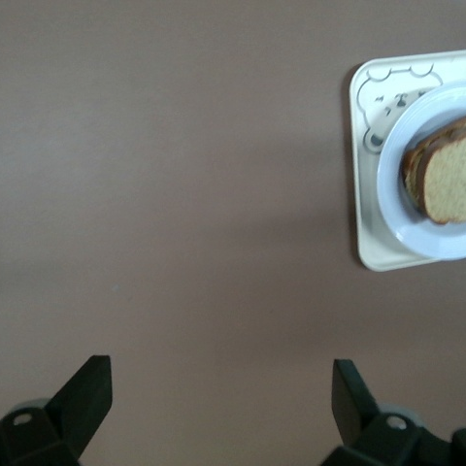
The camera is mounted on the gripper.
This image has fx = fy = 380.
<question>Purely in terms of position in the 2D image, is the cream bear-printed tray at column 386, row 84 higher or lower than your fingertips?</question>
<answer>The cream bear-printed tray at column 386, row 84 is higher in the 2D image.</answer>
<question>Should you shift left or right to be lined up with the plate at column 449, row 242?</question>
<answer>Hmm, right.</answer>
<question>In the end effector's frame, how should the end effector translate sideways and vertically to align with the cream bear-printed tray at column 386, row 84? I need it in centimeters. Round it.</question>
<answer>It's 18 cm right and 22 cm up in the gripper's frame.</answer>
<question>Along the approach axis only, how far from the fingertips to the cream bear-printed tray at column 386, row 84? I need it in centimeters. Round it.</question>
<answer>The cream bear-printed tray at column 386, row 84 is 32 cm ahead.</answer>
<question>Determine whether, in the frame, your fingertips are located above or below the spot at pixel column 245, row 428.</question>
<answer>In the frame, the fingertips are above the spot at pixel column 245, row 428.</answer>
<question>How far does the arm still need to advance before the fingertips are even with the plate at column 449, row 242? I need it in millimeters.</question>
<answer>343 mm ahead.</answer>
